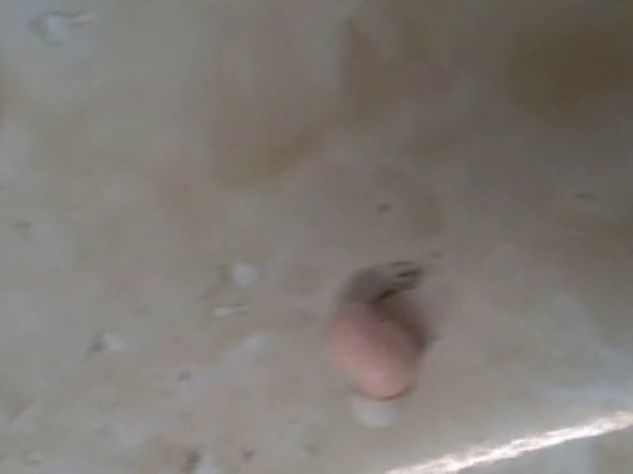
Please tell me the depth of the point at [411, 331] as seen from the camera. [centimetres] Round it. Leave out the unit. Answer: 15
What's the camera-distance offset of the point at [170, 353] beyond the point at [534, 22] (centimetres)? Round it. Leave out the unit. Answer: 5
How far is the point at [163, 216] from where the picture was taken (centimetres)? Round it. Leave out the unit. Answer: 17
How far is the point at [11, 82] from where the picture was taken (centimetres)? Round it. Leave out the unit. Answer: 18
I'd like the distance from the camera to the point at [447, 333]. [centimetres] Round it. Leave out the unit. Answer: 15
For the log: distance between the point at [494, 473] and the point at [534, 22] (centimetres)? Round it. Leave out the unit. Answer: 9
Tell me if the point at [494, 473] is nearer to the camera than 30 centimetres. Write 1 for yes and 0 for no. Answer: 1
